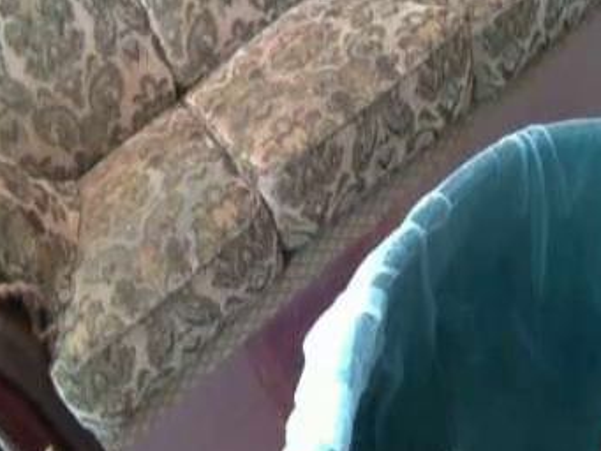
**How distant is the spot at (289,143) from the spot at (161,108)? (in cm) A rough figure will do.**
roughly 57 centimetres

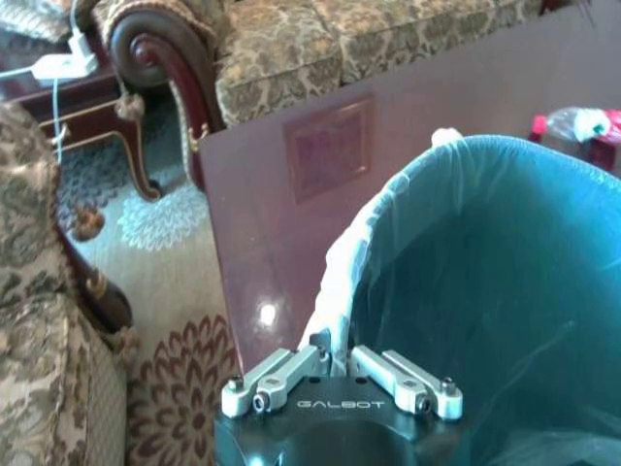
**How distant is the spot at (153,358) from the spot at (41,442)? (in cm) A rough figure will do.**
roughly 55 centimetres

